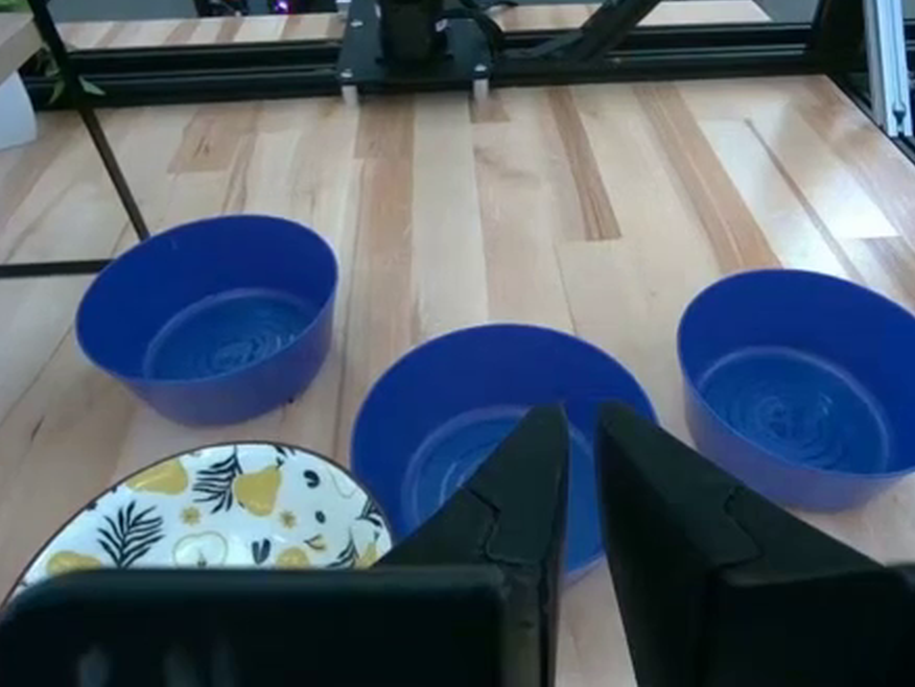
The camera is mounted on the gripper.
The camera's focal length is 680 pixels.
**The blue bowl seen at (x=205, y=314) vs the pear-patterned bowl seen at (x=237, y=506), which is nearer the lens? Answer in a sentence.**
Comparing how far the blue bowl seen at (x=205, y=314) and the pear-patterned bowl seen at (x=237, y=506) are from the camera, the nearer is the pear-patterned bowl.

**How wide is the blue bowl seen at (x=205, y=314) from the gripper's point of view? Answer in a sentence.**
In reality, the blue bowl seen at (x=205, y=314) is 12 cm wide.

